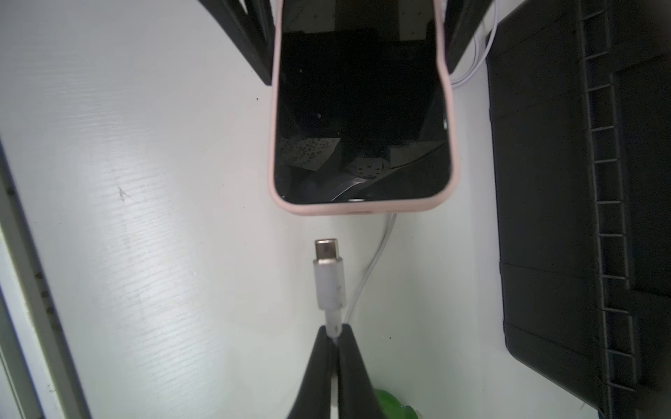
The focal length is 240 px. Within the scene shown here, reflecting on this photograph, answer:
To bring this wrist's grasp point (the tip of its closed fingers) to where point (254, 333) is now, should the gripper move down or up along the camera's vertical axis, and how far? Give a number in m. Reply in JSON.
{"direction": "down", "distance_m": 0.051}

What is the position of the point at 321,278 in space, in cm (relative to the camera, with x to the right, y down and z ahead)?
(-0.4, 2.3, 8.0)

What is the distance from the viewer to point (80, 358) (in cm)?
15.9

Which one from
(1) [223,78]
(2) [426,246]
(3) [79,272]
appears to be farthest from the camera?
(2) [426,246]

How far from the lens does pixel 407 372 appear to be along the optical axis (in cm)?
25.3

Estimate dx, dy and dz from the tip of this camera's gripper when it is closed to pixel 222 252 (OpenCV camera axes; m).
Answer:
(-0.091, -0.015, 0.098)

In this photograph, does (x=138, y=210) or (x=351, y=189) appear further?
(x=138, y=210)

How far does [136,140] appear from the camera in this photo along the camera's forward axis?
17.6 centimetres

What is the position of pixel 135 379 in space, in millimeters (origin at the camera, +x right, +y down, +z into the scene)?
(-142, 117, 169)

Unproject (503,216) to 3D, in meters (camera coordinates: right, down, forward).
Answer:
(0.215, 0.012, 0.295)

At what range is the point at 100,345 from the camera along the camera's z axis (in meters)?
0.163

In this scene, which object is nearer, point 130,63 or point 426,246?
point 130,63

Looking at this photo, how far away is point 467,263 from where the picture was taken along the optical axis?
291mm

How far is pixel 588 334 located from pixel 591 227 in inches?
3.72

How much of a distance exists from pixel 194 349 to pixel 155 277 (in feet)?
0.199

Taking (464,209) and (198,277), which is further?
(464,209)

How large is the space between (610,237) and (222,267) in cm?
32.9

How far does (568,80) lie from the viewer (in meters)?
0.223

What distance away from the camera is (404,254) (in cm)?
25.7

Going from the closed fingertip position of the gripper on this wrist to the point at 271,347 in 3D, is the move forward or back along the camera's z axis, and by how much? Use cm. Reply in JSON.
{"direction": "forward", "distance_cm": 10.9}

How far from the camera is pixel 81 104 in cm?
16.5

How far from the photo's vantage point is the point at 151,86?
0.180m

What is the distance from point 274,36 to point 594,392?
1.197ft

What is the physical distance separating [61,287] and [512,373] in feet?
1.569

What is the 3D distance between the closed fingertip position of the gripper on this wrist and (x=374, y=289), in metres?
0.156

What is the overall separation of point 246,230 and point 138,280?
8.1 centimetres

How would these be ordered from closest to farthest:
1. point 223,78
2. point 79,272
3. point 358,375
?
point 358,375 → point 79,272 → point 223,78
